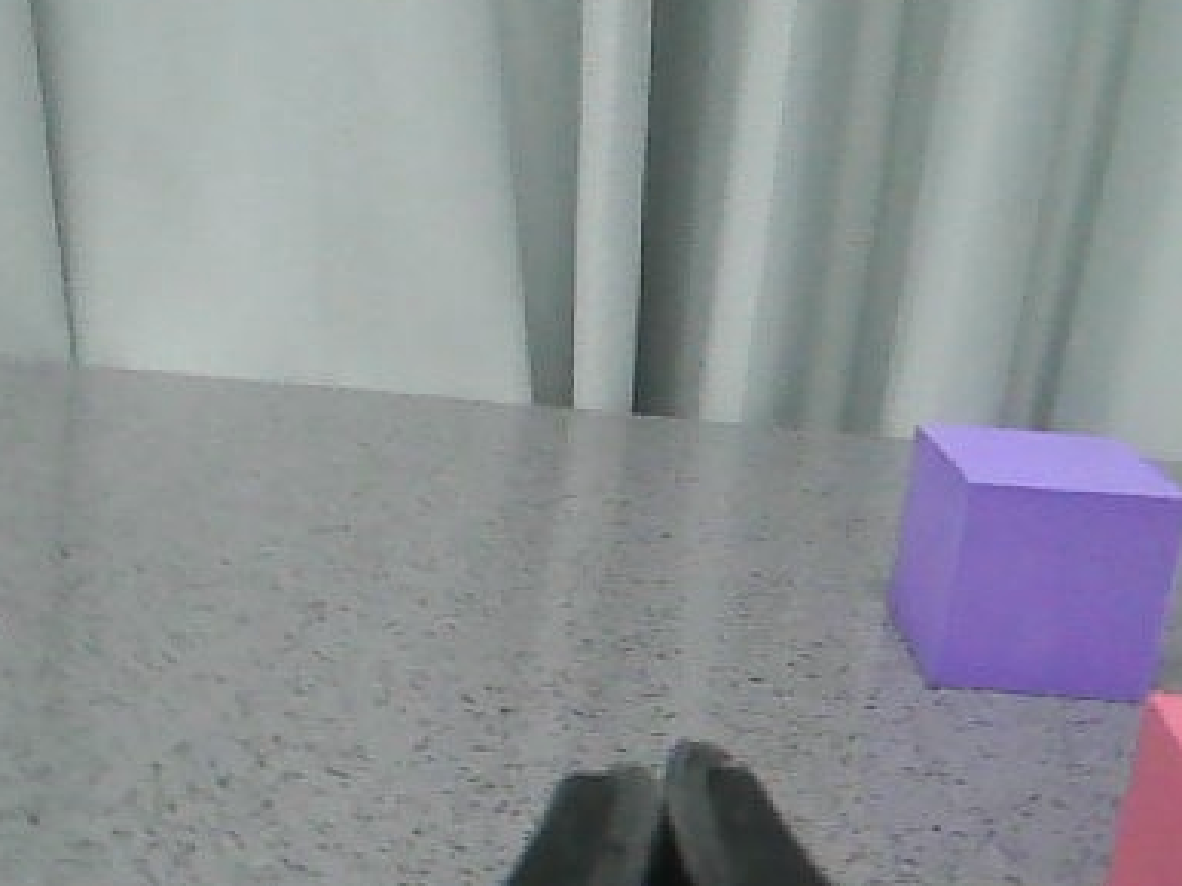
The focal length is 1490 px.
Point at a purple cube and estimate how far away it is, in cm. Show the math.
Position in the image: (1039, 536)
Edge pixels: (899, 551), (1173, 574)
Size in pixels = sqrt((1173 - 899)^2 + (574 - 551)^2) = 275 px
Physical size ≈ 7.9 cm
Distance from the camera = focal length * physical size / size in pixels = 1490 * 7.9 / 275 = 42.8 cm
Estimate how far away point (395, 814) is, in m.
0.319
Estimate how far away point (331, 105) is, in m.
0.616
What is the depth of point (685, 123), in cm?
65.8
